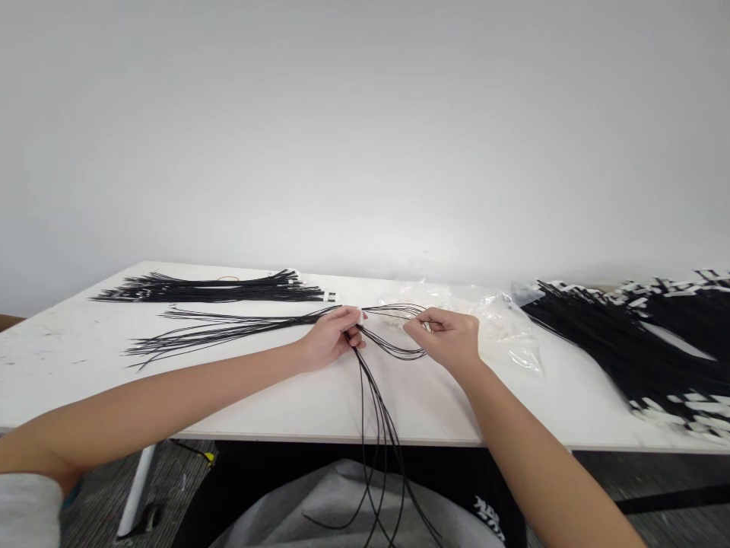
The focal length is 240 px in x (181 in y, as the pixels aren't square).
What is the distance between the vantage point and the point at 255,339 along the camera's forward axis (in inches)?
13.95

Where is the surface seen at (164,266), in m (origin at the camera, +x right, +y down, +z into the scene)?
(-0.460, -0.024, 0.515)

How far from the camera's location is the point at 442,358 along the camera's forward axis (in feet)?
0.944

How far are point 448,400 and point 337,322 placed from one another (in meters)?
0.191

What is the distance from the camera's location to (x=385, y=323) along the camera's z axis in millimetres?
440

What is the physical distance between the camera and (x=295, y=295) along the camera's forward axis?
18.46 inches

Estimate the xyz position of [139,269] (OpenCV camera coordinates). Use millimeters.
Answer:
(-491, -13, 485)

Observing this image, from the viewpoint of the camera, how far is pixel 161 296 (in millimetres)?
407

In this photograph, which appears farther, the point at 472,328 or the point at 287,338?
the point at 287,338

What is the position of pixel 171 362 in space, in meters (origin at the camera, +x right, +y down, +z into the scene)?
(-0.253, 0.153, 0.296)

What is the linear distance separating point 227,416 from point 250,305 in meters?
0.224

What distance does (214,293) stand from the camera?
441mm

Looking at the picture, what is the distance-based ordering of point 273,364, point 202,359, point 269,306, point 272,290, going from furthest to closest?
point 272,290
point 269,306
point 202,359
point 273,364

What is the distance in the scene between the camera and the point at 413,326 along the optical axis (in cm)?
29.8

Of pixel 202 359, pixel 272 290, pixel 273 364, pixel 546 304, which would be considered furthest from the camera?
pixel 546 304

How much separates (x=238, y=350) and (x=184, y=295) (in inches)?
7.91

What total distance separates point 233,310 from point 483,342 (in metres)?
0.428

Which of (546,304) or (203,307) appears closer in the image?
(203,307)

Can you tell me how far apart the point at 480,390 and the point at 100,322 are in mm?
539

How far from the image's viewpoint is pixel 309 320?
16.26 inches

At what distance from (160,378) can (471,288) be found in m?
0.623

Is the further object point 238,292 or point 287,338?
point 238,292

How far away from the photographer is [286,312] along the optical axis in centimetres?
42.1
